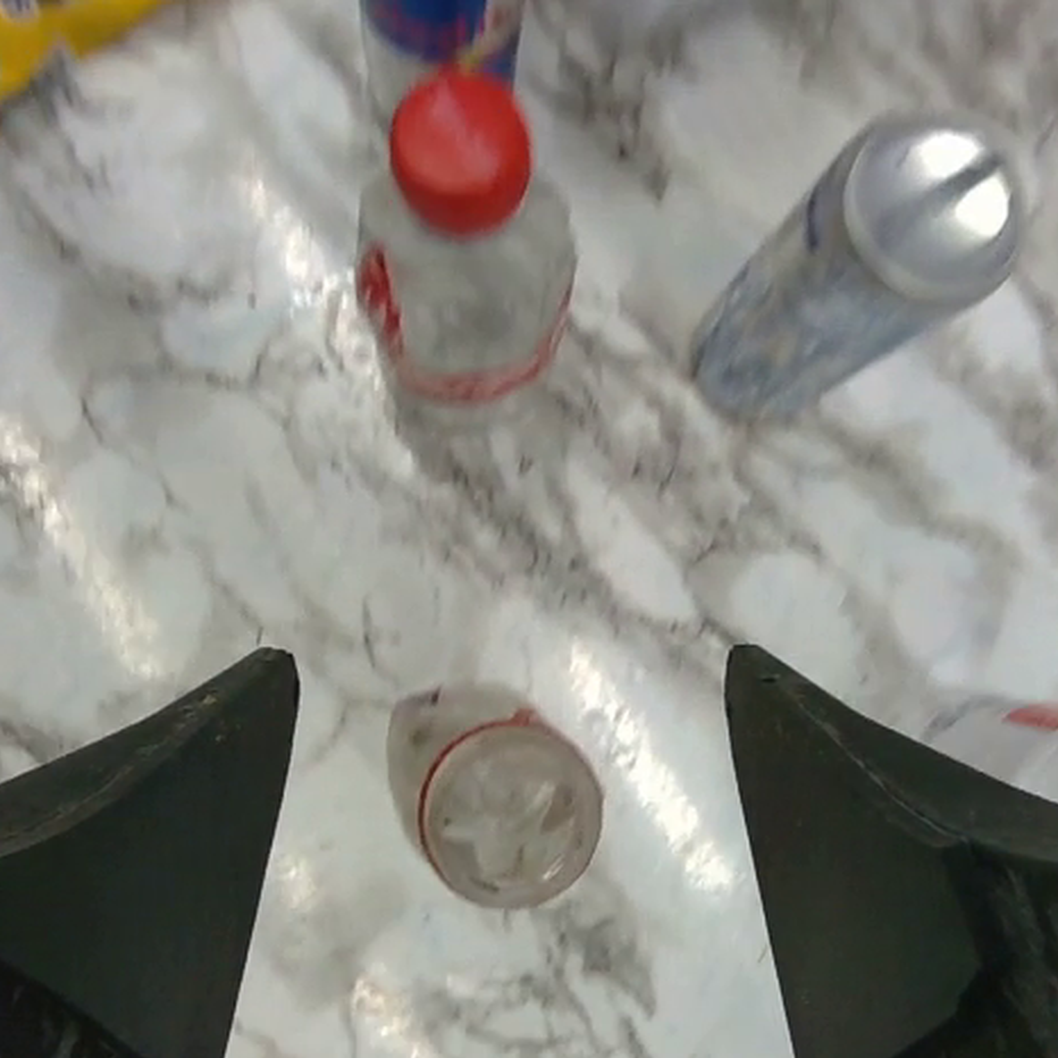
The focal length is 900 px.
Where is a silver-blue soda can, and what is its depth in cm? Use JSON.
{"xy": [904, 237], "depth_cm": 21.3}
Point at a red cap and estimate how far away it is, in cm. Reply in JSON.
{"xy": [459, 130], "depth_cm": 18.0}
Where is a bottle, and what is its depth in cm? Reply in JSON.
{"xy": [464, 239], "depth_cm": 19.0}
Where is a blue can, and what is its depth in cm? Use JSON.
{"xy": [414, 35], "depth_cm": 26.5}
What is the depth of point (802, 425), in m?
0.350
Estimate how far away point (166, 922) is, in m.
0.099
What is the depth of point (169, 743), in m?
0.102
